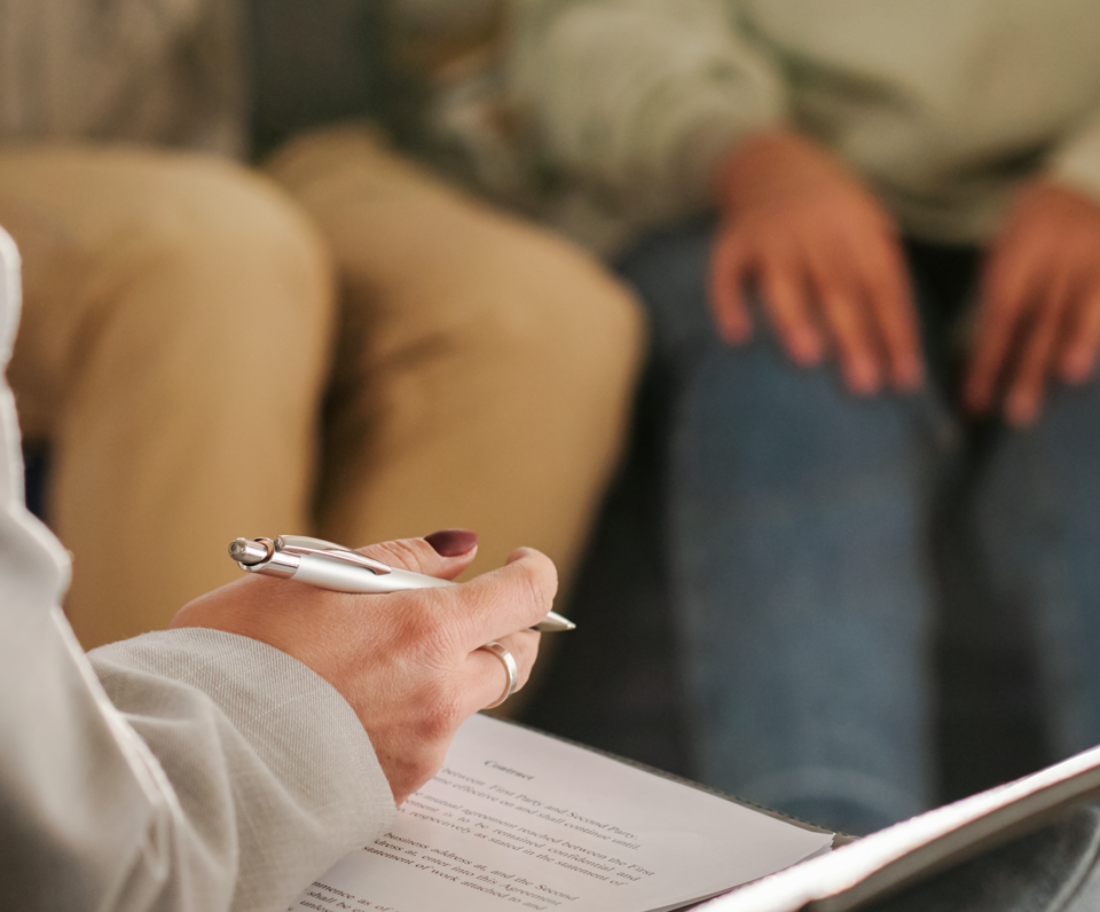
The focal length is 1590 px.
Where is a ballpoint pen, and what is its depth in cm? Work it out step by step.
Position in the image: (339, 570)
Endpoints: (229, 545), (573, 624)
Size in the image = √((573 − 229)² + (624 − 545)²) = 353 px
True size ≈ 12.2 cm
Distance = focal length × true size ÷ size in the image = 1590 × 12.2 ÷ 353 = 55.0 cm
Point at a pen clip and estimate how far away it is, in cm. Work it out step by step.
Position in the image: (329, 552)
Endpoints: (276, 539), (392, 568)
Size in the image = √((392 − 276)² + (568 − 539)²) = 120 px
True size ≈ 4.2 cm
Distance = focal length × true size ÷ size in the image = 1590 × 4.2 ÷ 120 = 55.6 cm
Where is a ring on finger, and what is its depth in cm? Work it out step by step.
Position in the image: (508, 668)
Endpoints: (494, 639), (508, 697)
Size in the image = √((508 − 494)² + (697 − 639)²) = 60 px
True size ≈ 2.1 cm
Distance = focal length × true size ÷ size in the image = 1590 × 2.1 ÷ 60 = 55.6 cm
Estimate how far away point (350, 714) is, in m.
0.53
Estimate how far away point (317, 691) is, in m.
0.53
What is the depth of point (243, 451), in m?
0.83
